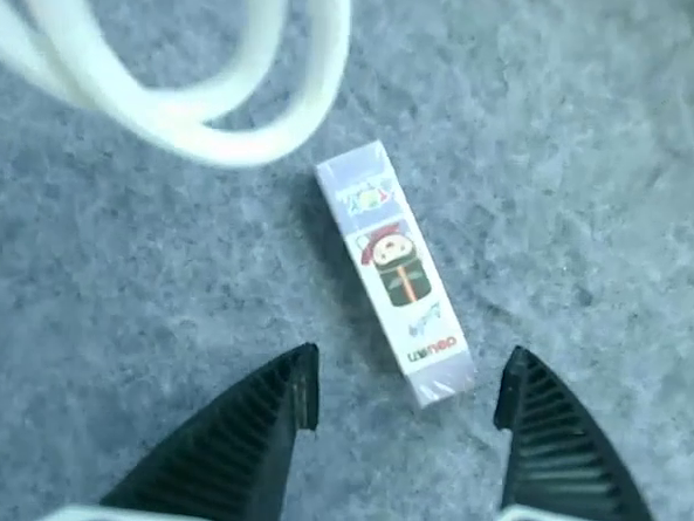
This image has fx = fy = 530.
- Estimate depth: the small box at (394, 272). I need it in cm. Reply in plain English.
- It's roughly 11.8 centimeters from the lens.
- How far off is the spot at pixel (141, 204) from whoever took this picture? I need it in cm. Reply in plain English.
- Roughly 13.3 centimeters.
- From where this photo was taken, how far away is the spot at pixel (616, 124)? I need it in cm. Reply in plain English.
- It's 13.4 centimeters away.
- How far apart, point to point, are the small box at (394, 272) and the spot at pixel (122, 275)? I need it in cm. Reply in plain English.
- approx 6.9 centimeters
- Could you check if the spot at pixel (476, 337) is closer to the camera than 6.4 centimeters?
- Nope.
